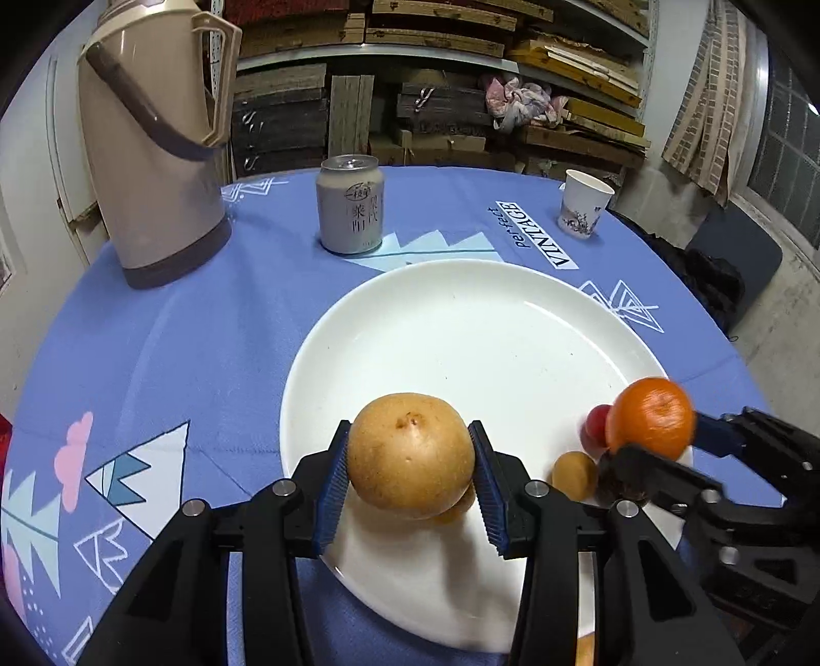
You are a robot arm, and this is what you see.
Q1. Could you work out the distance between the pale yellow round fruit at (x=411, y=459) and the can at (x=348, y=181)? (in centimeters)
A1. 24.1

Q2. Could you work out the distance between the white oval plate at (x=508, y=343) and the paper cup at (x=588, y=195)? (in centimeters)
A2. 27.1

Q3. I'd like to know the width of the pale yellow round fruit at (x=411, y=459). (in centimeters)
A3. 4.1

